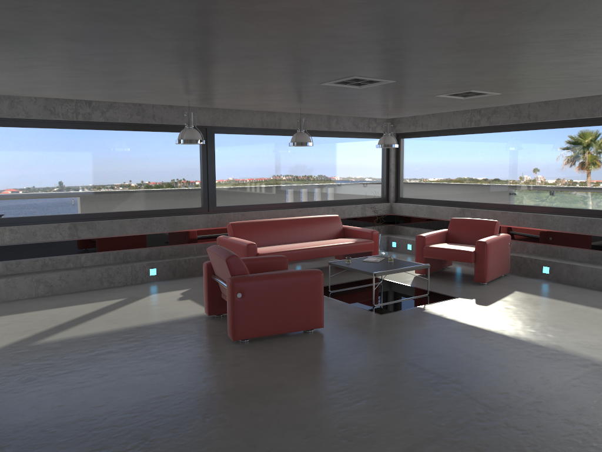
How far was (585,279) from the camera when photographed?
298 inches

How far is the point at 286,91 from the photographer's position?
6096mm

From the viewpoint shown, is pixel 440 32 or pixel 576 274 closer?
pixel 440 32

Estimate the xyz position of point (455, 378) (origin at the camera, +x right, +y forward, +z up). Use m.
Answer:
(1.30, 4.36, -1.28)

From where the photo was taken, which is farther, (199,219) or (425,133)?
(425,133)

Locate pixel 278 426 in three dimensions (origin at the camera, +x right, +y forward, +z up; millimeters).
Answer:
(-151, 3580, -1375)

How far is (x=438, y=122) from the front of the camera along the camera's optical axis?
10089mm

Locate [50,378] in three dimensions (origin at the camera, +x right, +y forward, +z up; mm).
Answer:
(-2119, 4416, -1292)

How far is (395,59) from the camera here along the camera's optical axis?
4310 millimetres

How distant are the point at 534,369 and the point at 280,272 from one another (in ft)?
8.31

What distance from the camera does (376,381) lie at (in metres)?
4.32

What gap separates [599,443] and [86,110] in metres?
7.35

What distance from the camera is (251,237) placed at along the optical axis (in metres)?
8.44

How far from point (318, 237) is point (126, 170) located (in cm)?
338

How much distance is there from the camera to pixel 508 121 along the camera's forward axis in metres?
8.85

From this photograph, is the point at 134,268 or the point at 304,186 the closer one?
the point at 134,268

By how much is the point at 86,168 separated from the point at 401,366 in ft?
18.6

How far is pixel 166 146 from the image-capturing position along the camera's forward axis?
28.1ft

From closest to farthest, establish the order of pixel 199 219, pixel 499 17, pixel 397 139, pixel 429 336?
pixel 499 17 < pixel 429 336 < pixel 199 219 < pixel 397 139

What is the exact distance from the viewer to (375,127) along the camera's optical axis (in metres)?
10.9

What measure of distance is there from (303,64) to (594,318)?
4.46m

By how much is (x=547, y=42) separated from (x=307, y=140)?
14.6ft

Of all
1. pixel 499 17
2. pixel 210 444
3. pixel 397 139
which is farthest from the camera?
pixel 397 139
